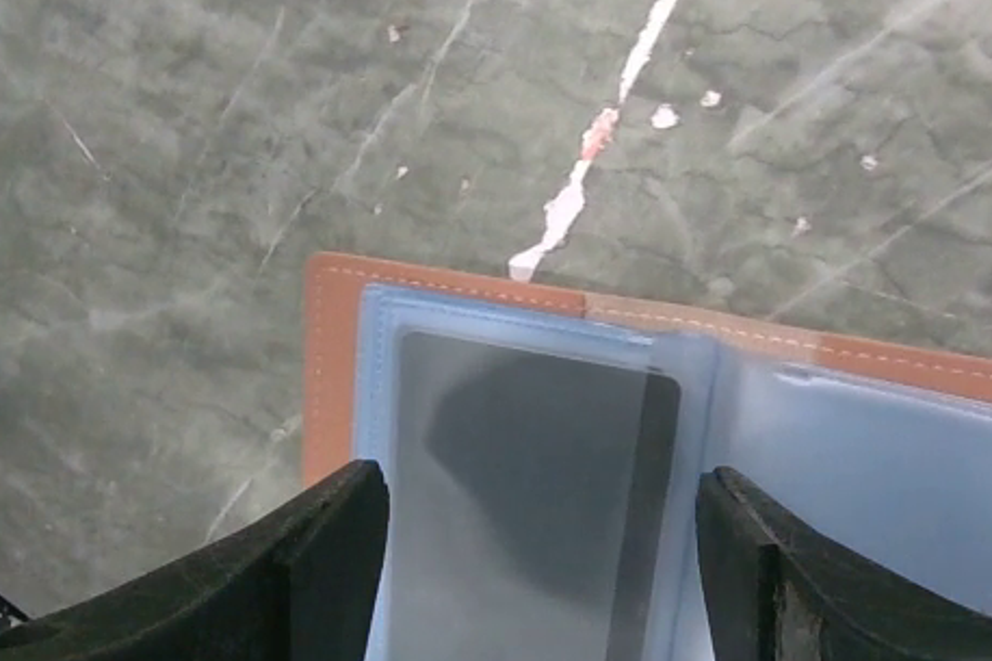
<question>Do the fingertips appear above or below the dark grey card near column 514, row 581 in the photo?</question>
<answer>above</answer>
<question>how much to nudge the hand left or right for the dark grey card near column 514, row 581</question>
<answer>left 0.9 centimetres</answer>
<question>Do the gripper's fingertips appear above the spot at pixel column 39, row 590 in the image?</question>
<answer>yes</answer>
